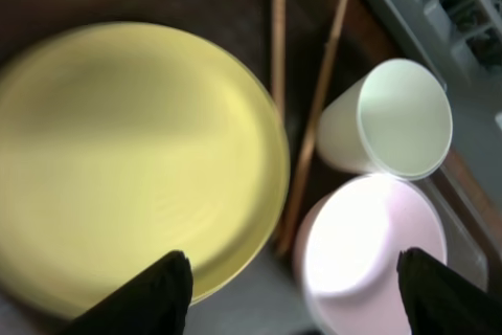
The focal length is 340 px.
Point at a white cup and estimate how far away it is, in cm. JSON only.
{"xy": [385, 124], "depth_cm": 26.2}
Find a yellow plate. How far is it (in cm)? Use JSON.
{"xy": [124, 155], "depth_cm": 23.0}
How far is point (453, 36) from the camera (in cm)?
27.2
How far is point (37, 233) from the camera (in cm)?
20.3
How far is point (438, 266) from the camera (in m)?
0.08
